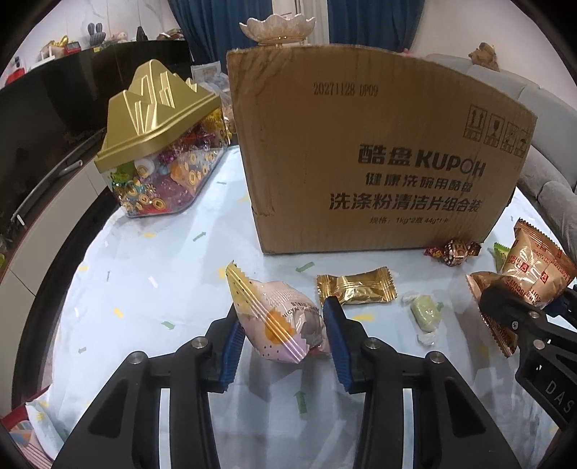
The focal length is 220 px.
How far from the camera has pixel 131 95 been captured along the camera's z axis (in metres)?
0.156

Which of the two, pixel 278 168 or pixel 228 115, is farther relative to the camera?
pixel 228 115

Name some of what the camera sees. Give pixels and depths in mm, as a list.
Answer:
- gold wrapped sweet (355, 290): 149 mm
- tall brown cardboard box (368, 152): 111 mm
- pale green candy (425, 314): 129 mm
- pink snack packet (277, 318): 80 mm
- gold mountain-shaped lid (162, 144): 180 mm
- round table (108, 296): 165 mm

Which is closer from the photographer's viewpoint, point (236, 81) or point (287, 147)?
point (236, 81)

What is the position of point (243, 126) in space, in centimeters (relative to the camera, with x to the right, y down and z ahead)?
(-2.3, -6.3, 10.4)

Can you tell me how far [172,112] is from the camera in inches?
7.76

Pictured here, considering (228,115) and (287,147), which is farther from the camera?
(228,115)

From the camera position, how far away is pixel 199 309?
0.156 metres

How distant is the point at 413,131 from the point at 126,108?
26.1 centimetres

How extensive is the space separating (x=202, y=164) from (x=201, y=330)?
8.55 inches

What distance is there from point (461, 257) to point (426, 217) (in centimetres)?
5.5

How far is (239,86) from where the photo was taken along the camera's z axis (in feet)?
0.286

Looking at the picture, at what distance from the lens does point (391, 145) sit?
0.349 ft

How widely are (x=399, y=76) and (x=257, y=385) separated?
0.627 ft

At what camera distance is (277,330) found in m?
0.077

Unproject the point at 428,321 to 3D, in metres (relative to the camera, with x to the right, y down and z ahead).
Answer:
(0.100, 0.054, 0.126)

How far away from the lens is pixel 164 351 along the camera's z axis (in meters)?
0.132

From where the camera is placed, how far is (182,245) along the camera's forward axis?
204mm
